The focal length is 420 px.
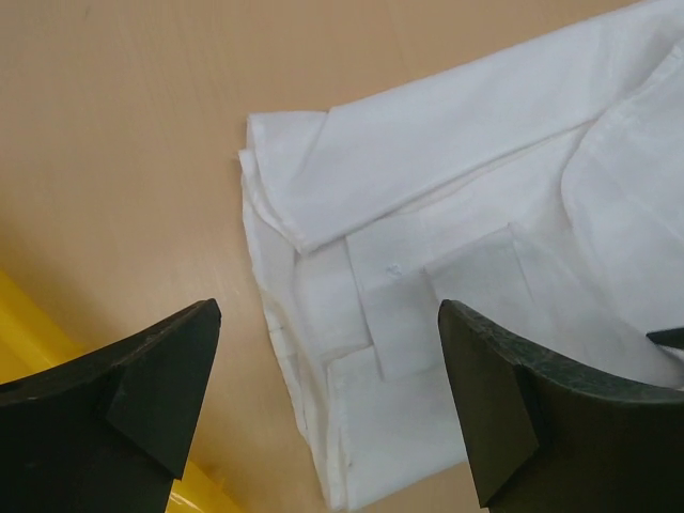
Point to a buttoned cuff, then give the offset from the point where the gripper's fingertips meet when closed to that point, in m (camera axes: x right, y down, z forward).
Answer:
(394,282), offset (0.041, -0.002, 0.146)

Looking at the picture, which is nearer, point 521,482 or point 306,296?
point 521,482

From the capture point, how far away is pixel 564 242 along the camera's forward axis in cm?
31.0

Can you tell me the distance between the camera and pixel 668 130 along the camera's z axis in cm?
32.3

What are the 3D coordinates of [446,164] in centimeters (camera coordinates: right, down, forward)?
(7.4, -7.2, 30.5)

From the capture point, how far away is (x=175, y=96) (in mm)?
298

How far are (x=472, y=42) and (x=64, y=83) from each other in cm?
30.3

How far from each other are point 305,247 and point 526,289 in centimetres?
16.3

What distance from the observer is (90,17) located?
298 mm

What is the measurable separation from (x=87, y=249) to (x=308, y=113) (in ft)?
0.587

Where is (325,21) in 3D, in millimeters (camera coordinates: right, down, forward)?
(-15, -183, 315)

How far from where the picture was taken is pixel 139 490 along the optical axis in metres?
0.093

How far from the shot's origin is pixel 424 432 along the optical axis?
0.286 m

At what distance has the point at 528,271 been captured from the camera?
0.305m

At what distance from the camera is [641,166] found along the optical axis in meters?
0.319

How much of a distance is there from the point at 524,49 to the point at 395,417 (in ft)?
0.965

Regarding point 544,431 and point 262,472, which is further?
point 262,472
